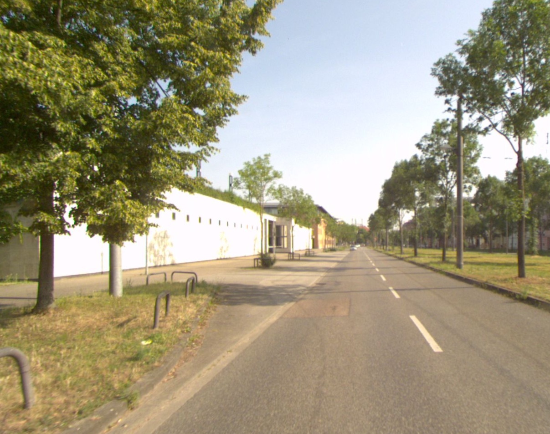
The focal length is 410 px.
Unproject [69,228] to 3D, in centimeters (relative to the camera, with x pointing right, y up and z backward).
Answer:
(-370, -26, -881)

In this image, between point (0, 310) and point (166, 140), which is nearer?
point (166, 140)

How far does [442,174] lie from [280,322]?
1857 centimetres

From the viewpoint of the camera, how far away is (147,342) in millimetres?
7027

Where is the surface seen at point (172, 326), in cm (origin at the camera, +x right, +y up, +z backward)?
(-180, -206, -817)

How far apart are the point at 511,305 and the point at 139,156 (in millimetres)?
8718

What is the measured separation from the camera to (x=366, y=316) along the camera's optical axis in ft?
30.6

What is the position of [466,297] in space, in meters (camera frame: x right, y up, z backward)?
(5.39, -2.25, -10.66)

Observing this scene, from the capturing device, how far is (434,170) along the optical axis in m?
22.7

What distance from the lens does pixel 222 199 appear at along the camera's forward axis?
1638 inches

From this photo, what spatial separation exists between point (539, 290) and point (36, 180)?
11602 millimetres

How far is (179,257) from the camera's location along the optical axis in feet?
103

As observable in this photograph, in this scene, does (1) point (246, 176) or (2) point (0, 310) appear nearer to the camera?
(2) point (0, 310)

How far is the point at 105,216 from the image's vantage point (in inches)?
320

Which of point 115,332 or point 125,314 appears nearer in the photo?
point 115,332

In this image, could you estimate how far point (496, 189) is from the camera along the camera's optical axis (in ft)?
152

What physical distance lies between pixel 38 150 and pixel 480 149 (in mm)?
21701

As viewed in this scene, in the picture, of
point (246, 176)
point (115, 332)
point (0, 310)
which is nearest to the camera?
point (115, 332)

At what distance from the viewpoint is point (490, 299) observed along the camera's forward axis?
1006 centimetres

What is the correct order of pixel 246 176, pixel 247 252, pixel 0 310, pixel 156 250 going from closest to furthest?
pixel 0 310 < pixel 246 176 < pixel 156 250 < pixel 247 252

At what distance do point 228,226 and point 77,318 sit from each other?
107 ft

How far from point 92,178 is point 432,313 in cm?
734

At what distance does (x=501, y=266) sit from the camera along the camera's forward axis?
20479mm
